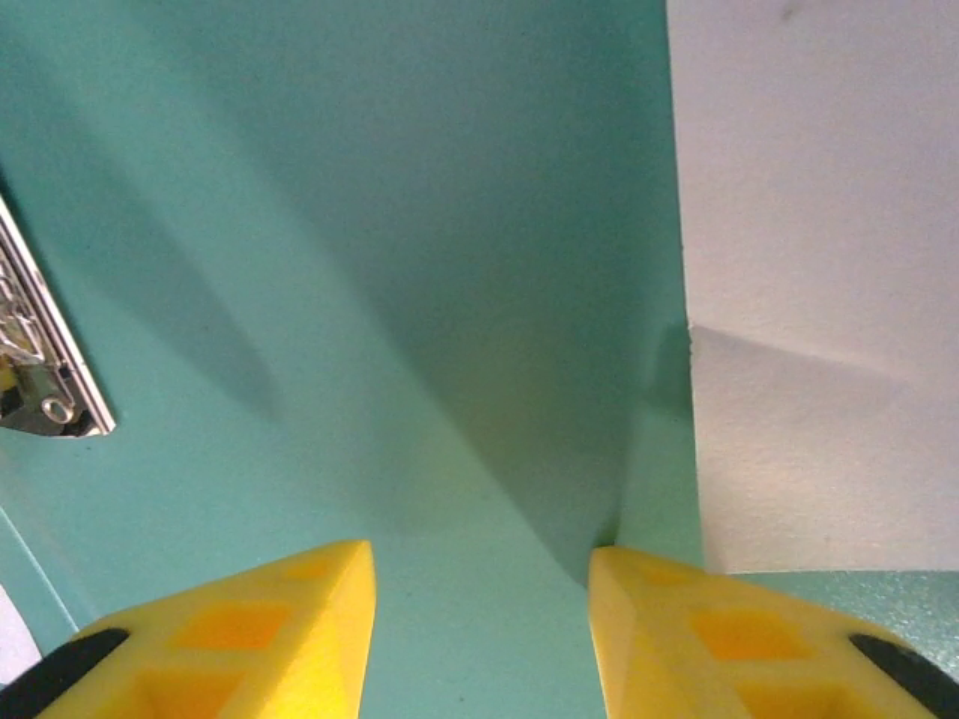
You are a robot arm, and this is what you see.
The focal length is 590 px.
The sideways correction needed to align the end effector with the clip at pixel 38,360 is 78 millimetres left.
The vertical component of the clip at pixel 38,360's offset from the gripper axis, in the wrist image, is 26 millimetres up.
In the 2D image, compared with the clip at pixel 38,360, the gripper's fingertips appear lower.
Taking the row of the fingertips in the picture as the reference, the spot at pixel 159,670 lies below it.
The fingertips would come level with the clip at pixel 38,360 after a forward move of 21 millimetres.
